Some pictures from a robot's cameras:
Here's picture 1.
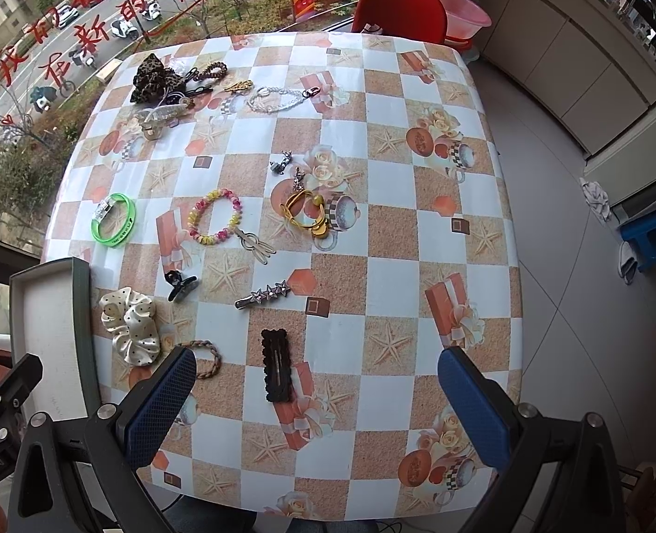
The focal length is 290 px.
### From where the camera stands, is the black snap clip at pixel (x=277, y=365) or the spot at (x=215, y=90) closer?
The black snap clip at pixel (x=277, y=365)

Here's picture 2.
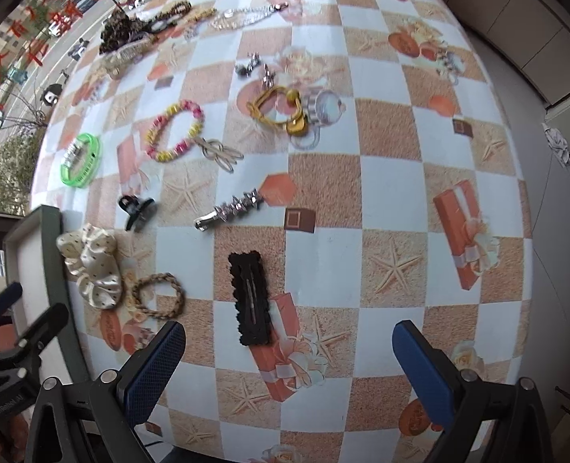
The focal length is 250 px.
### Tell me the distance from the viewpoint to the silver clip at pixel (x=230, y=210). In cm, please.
Approx. 20.7cm

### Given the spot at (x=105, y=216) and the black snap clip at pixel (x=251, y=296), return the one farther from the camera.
The spot at (x=105, y=216)

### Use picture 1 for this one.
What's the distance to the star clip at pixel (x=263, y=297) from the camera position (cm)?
Approx. 31.0cm

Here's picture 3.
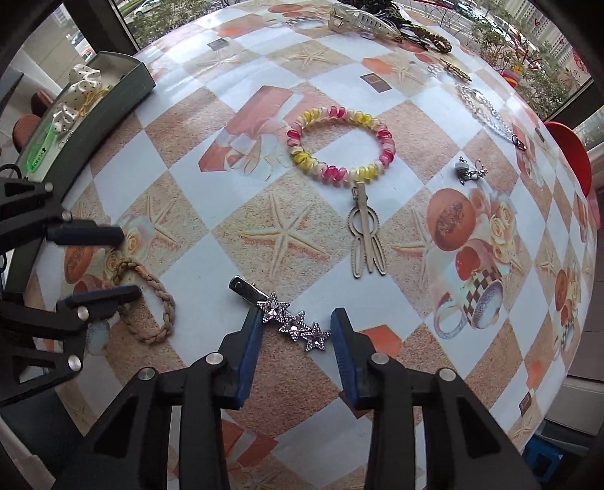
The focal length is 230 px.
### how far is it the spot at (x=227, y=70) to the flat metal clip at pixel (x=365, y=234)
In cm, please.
Approx. 19.4cm

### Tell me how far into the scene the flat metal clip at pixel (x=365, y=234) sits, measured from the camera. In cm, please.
Approx. 13.1cm

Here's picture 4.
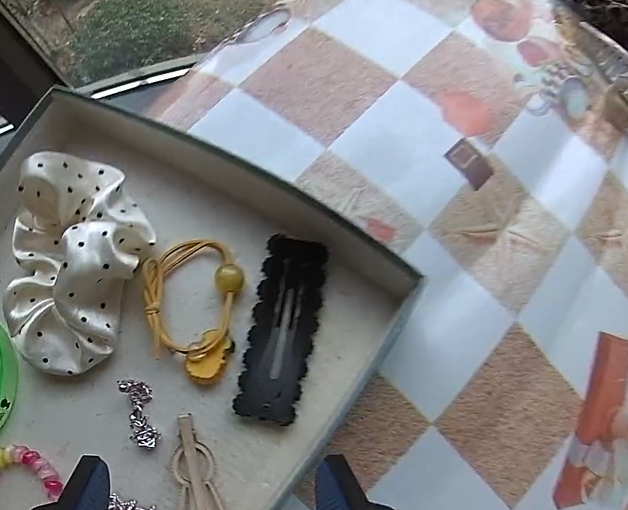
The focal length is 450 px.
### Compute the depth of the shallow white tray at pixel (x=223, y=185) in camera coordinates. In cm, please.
Approx. 21.0cm

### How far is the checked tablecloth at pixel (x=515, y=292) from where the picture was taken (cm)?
Approx. 21.2cm

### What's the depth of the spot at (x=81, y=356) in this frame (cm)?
Approx. 17.7cm

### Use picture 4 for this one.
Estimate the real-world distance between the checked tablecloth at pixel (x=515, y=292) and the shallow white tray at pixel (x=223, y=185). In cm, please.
Approx. 15.1cm

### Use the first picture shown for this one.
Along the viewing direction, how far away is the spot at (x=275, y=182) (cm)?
Approx. 34.4cm

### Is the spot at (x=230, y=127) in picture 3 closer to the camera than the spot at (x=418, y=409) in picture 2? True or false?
True

